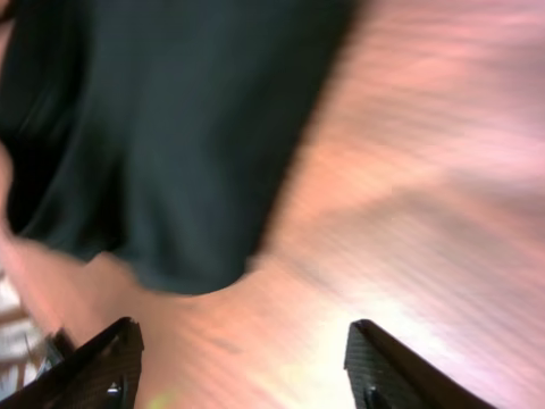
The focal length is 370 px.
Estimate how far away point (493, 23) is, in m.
0.14
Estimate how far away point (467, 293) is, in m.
0.16
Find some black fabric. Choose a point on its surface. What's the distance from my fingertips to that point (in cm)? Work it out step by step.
Where the fingertips would meet: at (242, 338), depth ≈ 9.5 cm
Black fabric: at (157, 92), depth ≈ 15.5 cm
Ahead = object depth - fingertip depth = 15.5 - 9.5 = 6.0 cm
Right of the fingertips ≈ -3.6 cm
Down from the fingertips ≈ -8.1 cm
Distance = √(ahead² + right² + down²) = √(6.0² + (-3.6)² + (-8.1)²) = 10.7 cm
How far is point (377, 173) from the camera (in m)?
0.17
